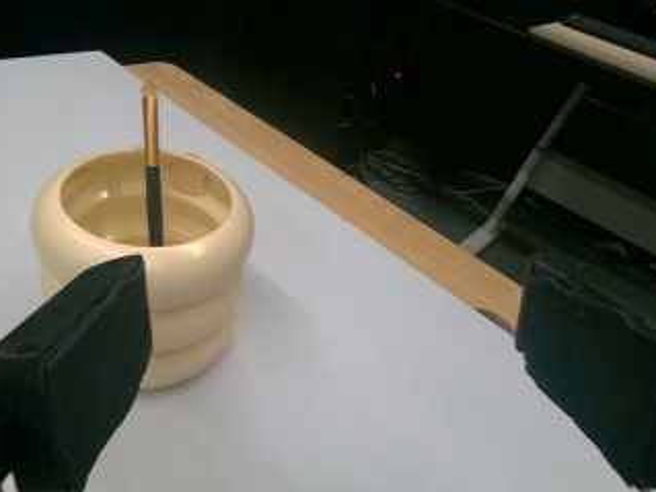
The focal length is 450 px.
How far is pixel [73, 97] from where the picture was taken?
44.3 centimetres.
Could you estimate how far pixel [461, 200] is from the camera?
203.1 centimetres.
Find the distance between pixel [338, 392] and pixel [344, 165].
170.0 centimetres.
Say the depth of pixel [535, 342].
9.1 centimetres.
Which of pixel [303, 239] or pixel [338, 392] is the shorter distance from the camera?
Pixel [338, 392].
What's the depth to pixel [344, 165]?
191.7 centimetres.
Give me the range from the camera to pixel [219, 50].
142.3 centimetres.
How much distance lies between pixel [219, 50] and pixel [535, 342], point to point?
153.4 centimetres.
